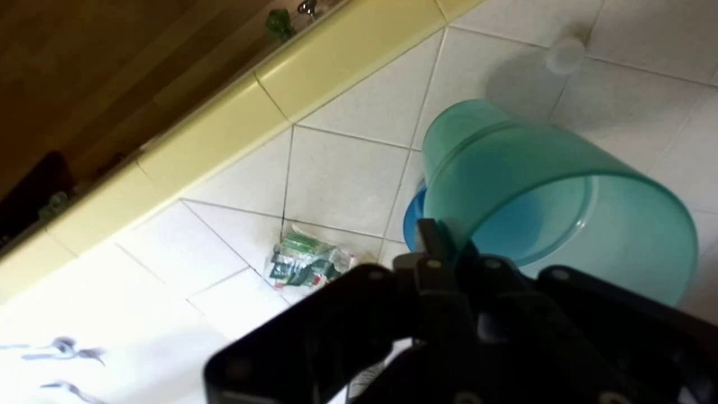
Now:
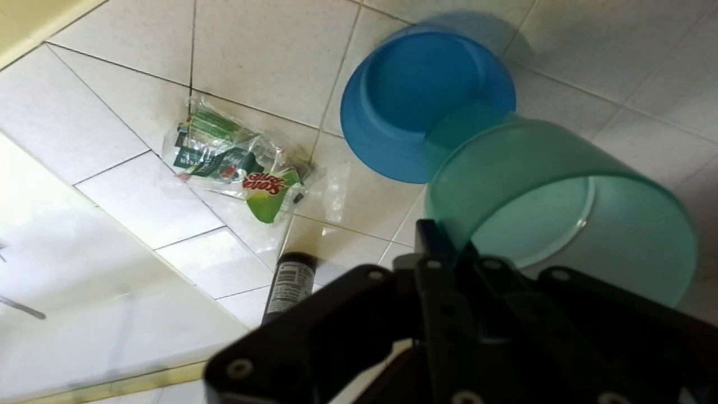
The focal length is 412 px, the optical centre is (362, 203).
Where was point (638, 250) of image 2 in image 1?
hidden
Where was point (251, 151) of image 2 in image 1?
[330, 261]
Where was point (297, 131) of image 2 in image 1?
[365, 241]
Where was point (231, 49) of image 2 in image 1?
[314, 189]
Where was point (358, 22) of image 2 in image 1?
[409, 161]
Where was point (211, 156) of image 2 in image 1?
[299, 267]
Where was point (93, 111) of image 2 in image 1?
[209, 242]
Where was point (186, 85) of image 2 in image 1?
[280, 217]
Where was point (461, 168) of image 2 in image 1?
moved
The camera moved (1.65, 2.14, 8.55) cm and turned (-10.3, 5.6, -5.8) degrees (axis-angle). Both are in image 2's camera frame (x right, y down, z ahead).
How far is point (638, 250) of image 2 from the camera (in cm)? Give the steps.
Match in image 1: hidden, so can't triangulate
Depth by eye ~ 18.3 cm
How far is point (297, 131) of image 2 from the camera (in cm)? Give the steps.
Match in image 1: (365, 241)
Lens distortion: small
Corrected for the turn = (365, 241) rotated by (10.3, -5.6, 5.8) degrees = (324, 165)
Shift in y = 165 - 131 = 34 px
Pixels from centre = 165 - 203 = -38 px
Depth = (focal length * move down - pixels from centre * move ahead) / shift = (412 * 2.14 - (-38) * 8.55) / 34 = (881.68 - (-324.9)) / 34 = 1206.58 / 34 = 35.5 cm
